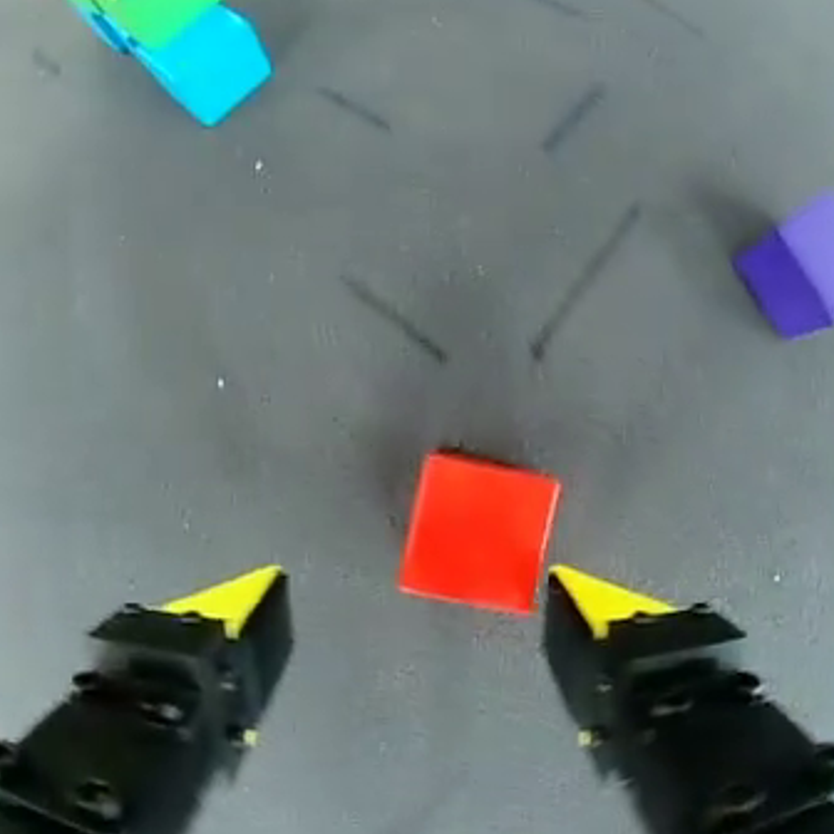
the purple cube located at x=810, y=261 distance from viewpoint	11 cm
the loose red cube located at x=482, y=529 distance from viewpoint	10 cm
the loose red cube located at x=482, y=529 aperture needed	3 cm
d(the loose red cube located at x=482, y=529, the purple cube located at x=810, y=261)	11 cm
